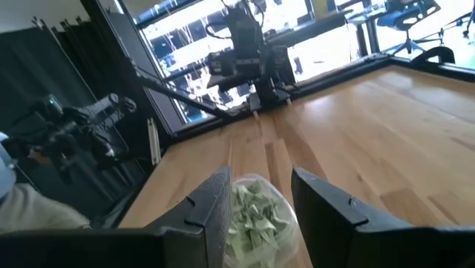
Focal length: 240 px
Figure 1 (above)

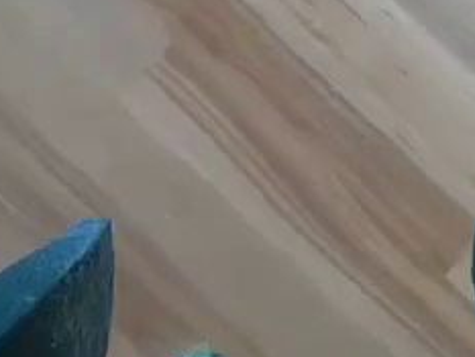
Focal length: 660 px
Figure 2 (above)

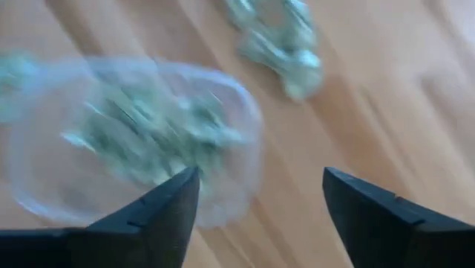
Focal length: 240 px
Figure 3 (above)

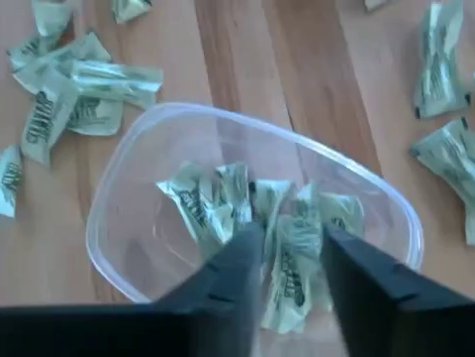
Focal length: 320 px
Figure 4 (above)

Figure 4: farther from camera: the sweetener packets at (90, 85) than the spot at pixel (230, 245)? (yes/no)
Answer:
yes
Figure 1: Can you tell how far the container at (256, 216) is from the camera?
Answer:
about 0.28 m
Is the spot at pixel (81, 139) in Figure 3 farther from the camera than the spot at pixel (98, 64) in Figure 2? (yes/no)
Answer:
no
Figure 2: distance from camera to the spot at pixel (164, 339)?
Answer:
about 0.29 m
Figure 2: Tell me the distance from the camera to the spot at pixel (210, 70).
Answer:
about 0.31 m
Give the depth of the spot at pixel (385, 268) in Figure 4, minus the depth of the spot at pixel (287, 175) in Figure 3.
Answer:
-0.13 m
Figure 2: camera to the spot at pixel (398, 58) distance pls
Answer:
about 0.33 m
